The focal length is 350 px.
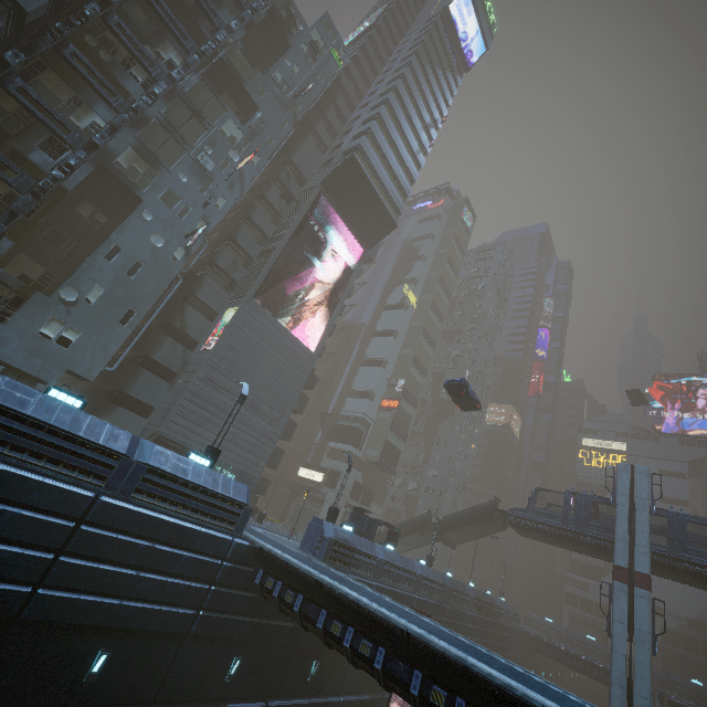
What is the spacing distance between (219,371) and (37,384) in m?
10.4

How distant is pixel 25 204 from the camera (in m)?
18.5

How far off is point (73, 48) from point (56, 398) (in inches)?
842

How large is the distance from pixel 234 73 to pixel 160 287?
797 inches

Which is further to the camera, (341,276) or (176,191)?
(341,276)

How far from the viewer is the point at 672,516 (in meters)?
27.3

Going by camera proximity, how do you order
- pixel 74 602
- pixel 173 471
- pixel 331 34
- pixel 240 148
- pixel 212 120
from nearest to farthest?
1. pixel 74 602
2. pixel 173 471
3. pixel 212 120
4. pixel 240 148
5. pixel 331 34

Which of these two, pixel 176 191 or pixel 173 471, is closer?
pixel 173 471

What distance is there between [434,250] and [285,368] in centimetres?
5036

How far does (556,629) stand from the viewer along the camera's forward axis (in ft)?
186

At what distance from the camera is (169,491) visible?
46.7ft

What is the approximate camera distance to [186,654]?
46.3ft

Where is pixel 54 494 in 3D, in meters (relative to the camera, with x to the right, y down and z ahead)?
(-9.34, 4.40, 11.05)

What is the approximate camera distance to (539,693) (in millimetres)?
9469

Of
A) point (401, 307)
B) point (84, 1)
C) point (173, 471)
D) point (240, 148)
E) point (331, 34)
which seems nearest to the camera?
point (173, 471)

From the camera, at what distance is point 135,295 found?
79.3 feet

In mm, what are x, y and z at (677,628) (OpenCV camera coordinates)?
(60649, 51350, 66125)

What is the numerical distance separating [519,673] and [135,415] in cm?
2585

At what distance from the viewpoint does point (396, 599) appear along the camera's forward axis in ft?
80.8

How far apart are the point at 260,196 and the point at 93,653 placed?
111 ft

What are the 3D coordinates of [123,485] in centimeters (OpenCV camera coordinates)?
(-836, 479, 1283)

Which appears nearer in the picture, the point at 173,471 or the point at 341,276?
the point at 173,471

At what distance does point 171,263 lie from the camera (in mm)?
26031
